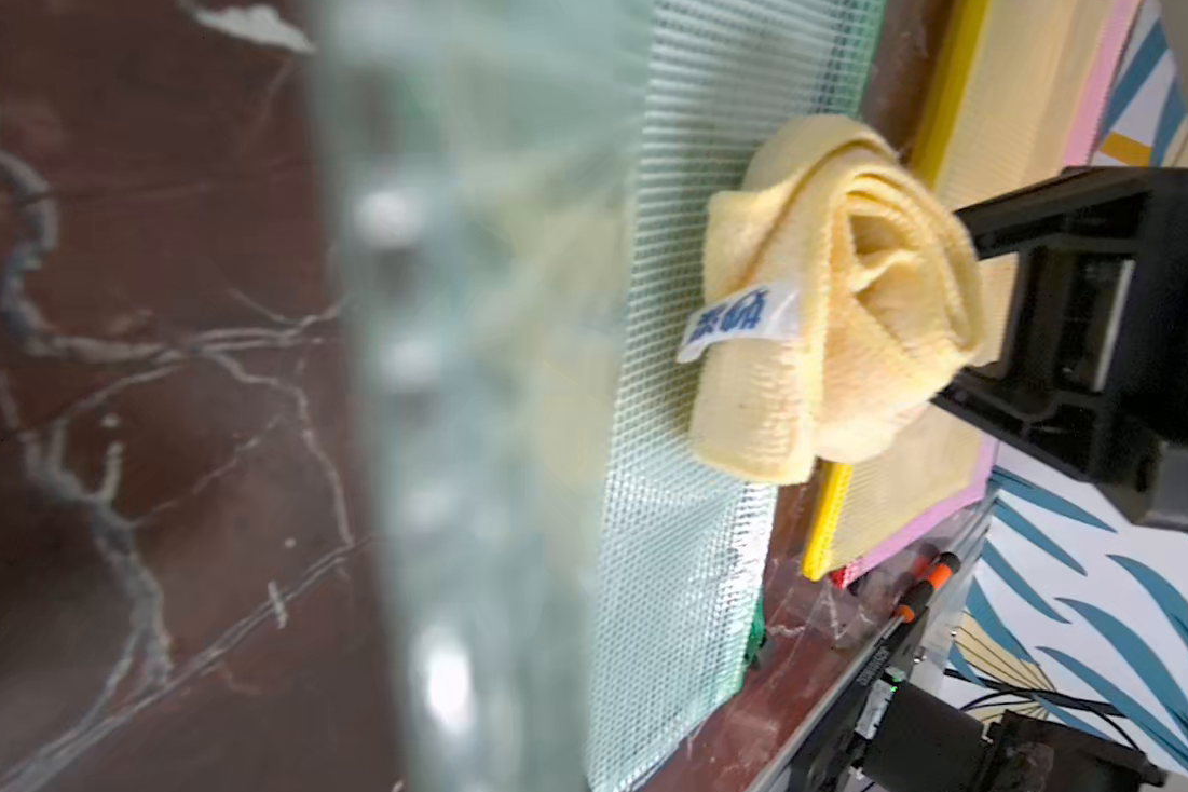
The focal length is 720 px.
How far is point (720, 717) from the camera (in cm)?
28.8
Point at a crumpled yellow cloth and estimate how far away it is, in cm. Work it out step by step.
Pixel: (831, 311)
Edge pixels: (708, 216), (914, 422)
Apparent span = √((914 − 708)² + (422 − 216)²) = 291 px
Real span ≈ 6.5 cm
Depth = focal length × real span / apparent span = 720 × 6.5 / 291 = 16.1 cm
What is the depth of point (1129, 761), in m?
0.372
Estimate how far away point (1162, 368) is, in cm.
15.9
